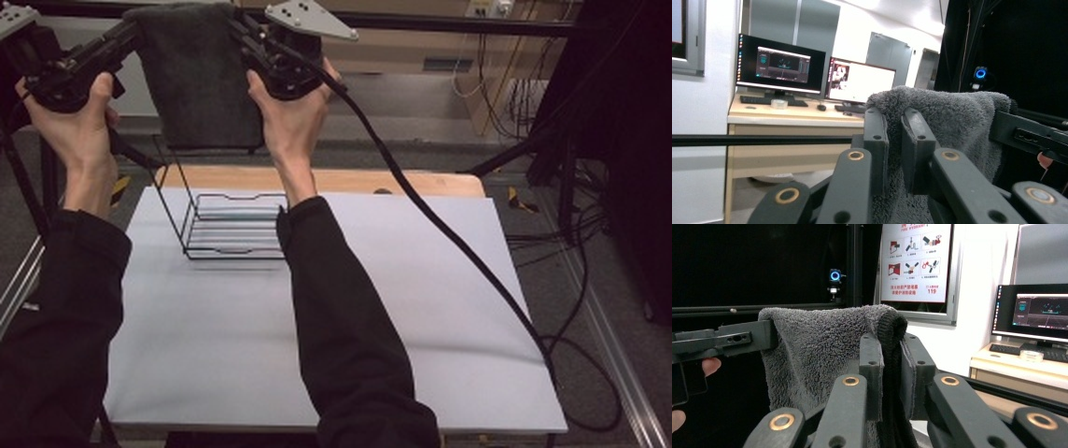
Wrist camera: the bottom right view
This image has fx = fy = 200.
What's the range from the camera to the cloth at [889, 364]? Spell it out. ninety-four millimetres
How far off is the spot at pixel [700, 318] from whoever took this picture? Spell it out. eight hundred ninety-four millimetres
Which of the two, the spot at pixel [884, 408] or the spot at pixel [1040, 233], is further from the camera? the spot at pixel [1040, 233]
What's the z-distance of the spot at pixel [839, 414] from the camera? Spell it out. fifty-three millimetres
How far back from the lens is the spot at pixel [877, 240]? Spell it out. one thousand three hundred nineteen millimetres
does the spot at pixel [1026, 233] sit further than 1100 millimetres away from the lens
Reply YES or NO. YES
